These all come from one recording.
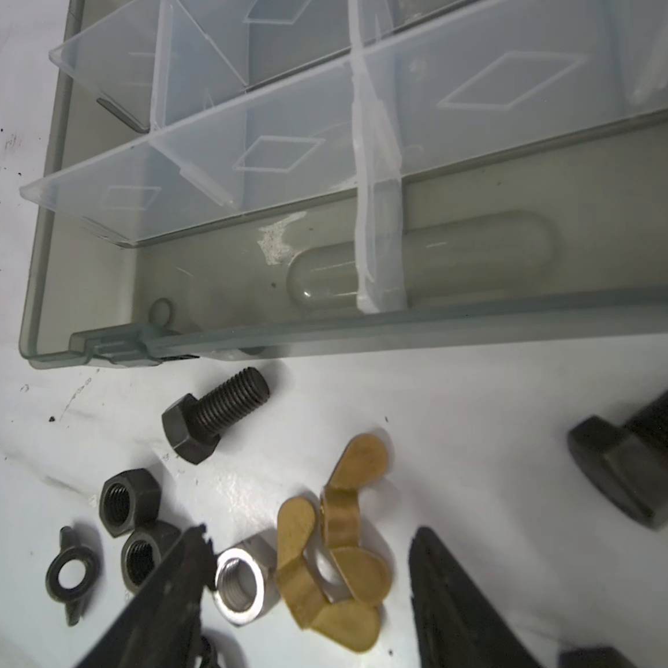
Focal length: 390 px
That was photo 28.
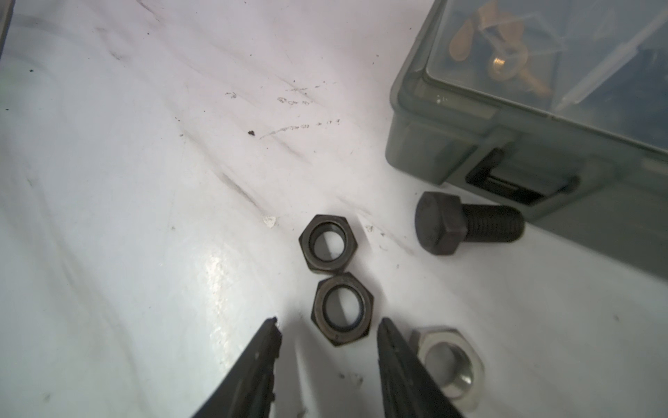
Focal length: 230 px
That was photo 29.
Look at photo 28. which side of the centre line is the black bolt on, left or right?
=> left
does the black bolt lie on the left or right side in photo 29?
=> right
